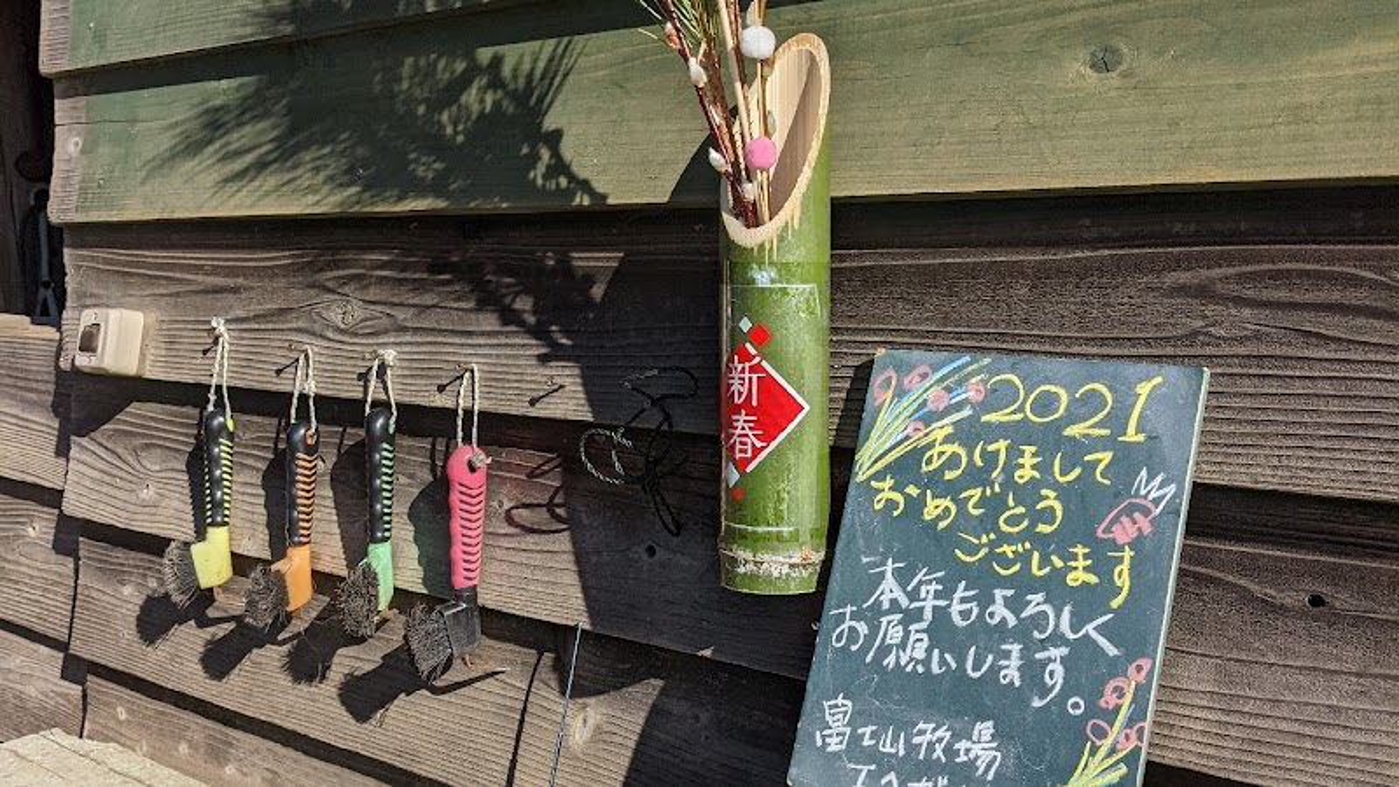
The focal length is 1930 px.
For my lab report, what is the width of the red diamond paper tag seen at (756, 408) in metres?
0.06
Next: overall length of the green bamboo tube seen at (782, 348). Report lengths in metres.
0.41
How far is the green brush seen at (380, 551) away from the hanging brush seen at (464, 560) in metres?
0.10
What is the length of the brown brush seen at (298, 558) at its widest or tallest, whichever is longer in metres?
0.19
Is the green brush seen at (380, 551) farther from the camera than the green bamboo tube seen at (782, 348), or is it the other way around?
green brush
How wide is the green bamboo tube seen at (782, 348) from the gripper's point of view in metres?
0.08
Give me the range from the camera to the brown brush seen at (298, 558). Report lengths in metres.
1.81
